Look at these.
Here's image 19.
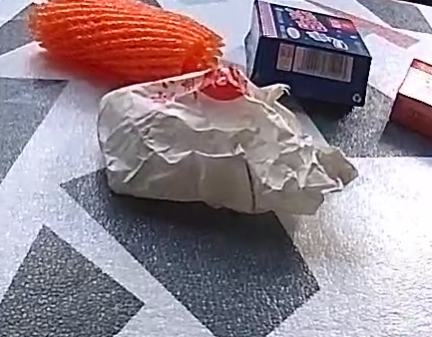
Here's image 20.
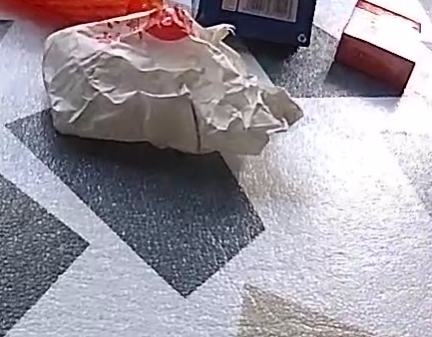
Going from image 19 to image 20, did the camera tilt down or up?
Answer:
down
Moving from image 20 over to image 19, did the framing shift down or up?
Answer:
up
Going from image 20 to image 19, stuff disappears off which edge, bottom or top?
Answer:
bottom
